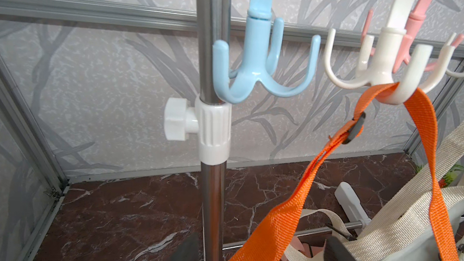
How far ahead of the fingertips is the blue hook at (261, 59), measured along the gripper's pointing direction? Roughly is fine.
Around 0.07 meters forward.

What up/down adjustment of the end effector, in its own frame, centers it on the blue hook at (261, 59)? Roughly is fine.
It's 0.06 meters up in the gripper's frame.

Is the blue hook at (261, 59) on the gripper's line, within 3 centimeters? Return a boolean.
false

